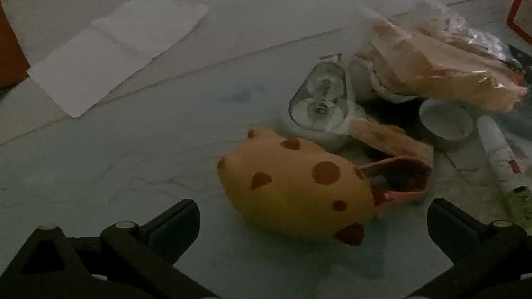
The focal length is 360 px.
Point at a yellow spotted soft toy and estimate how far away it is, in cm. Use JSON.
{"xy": [293, 187], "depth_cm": 14.9}
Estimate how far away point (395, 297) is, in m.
0.161
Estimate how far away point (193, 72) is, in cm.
26.3
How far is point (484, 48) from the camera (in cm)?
25.0
